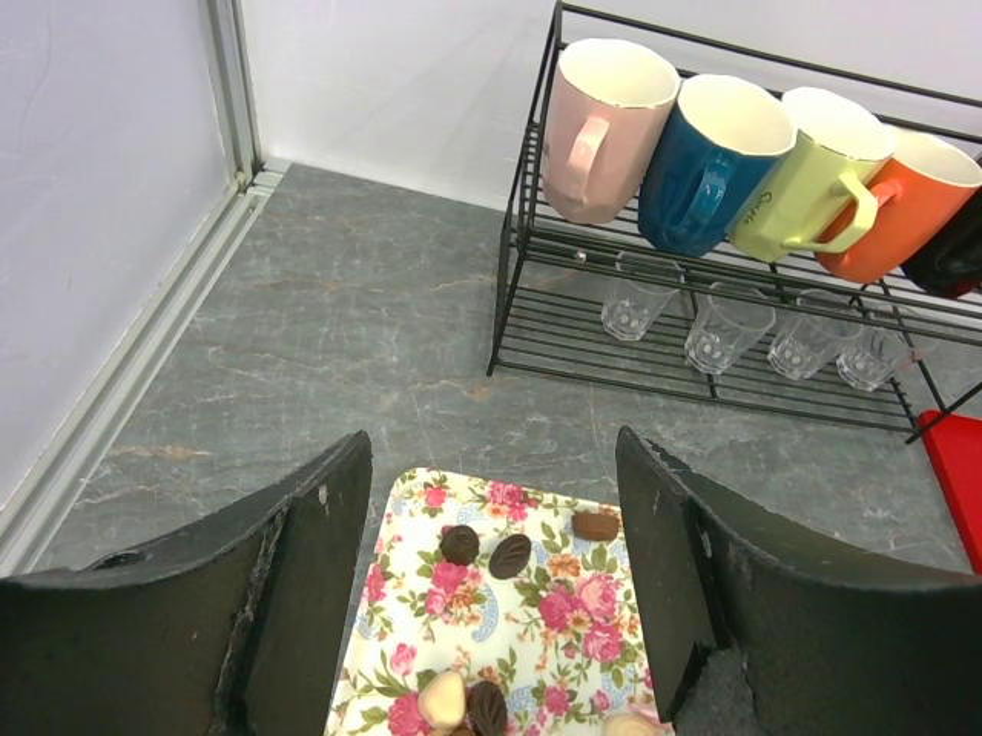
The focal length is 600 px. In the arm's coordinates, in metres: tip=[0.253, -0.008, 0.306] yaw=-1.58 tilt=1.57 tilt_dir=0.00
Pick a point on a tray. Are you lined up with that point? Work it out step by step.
Tray: at (554, 632)
Spot straight below the gripper: (410, 697)
Error right in the image ≈ 0.094 m
Error up in the image ≈ 0.044 m
Image right, in the arm's axes = (cos(yaw), sin(yaw)) = (cos(-1.58), sin(-1.58)) = (-0.009, -1.000)
Image up, in the arm's axes = (-sin(yaw), cos(yaw)) = (1.000, -0.009)
Move = error right · image right + error up · image up = 0.094 · (-0.009, -1.000) + 0.044 · (1.000, -0.009) = (0.043, -0.094) m
Goal = tip + move = (0.253, -0.008) + (0.043, -0.094) = (0.296, -0.102) m
Distance to move = √(0.043² + (-0.094)²) = 0.103 m
Lined up (within 0.02 m)? 0.103 ≥ 0.02, so no
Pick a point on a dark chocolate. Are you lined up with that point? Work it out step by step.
Dark chocolate: at (513, 552)
Spot straight below the gripper: (410, 697)
Error right in the image ≈ 0.063 m
Error up in the image ≈ 0.093 m
Image right, in the arm's axes = (cos(yaw), sin(yaw)) = (cos(-1.58), sin(-1.58)) = (-0.009, -1.000)
Image up, in the arm's axes = (-sin(yaw), cos(yaw)) = (1.000, -0.009)
Move = error right · image right + error up · image up = 0.063 · (-0.009, -1.000) + 0.093 · (1.000, -0.009) = (0.092, -0.064) m
Goal = tip + move = (0.253, -0.008) + (0.092, -0.064) = (0.345, -0.072) m
Distance to move = √(0.092² + (-0.064)²) = 0.112 m
Lined up (within 0.02 m)? 0.112 ≥ 0.02, so no
